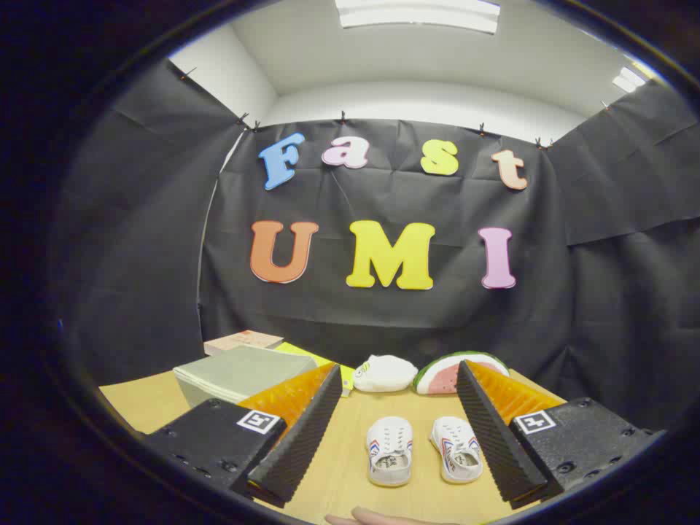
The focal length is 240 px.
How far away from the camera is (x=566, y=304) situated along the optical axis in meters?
0.73

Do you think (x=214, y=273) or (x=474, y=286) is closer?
(x=474, y=286)

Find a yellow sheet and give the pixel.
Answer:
(321, 361)

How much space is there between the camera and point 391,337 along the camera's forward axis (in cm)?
87.6

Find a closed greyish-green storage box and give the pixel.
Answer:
[243, 372]

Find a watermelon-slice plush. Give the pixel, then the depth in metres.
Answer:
(451, 372), 0.524 metres

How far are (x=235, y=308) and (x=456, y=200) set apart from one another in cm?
112.6

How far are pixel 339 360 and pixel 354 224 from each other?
0.65m

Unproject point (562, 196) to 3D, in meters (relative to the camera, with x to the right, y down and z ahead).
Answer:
(1.061, -0.419, 0.790)

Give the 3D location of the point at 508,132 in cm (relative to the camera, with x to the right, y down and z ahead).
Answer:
(90.2, -95.4, 97.7)

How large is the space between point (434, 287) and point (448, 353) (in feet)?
1.07

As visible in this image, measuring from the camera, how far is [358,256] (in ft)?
3.12

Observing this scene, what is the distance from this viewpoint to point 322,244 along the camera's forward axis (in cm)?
98.1

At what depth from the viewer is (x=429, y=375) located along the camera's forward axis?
1.751ft

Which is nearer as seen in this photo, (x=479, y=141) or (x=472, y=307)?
(x=472, y=307)

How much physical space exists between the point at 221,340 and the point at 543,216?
143.6cm

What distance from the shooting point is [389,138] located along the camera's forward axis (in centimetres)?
103.0

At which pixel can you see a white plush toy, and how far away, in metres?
[384, 373], 0.564 metres

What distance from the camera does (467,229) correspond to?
35.53 inches

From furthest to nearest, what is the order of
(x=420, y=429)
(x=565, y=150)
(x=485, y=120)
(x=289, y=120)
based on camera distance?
1. (x=289, y=120)
2. (x=485, y=120)
3. (x=565, y=150)
4. (x=420, y=429)

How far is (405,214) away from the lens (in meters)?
0.95

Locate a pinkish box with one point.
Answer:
(243, 340)
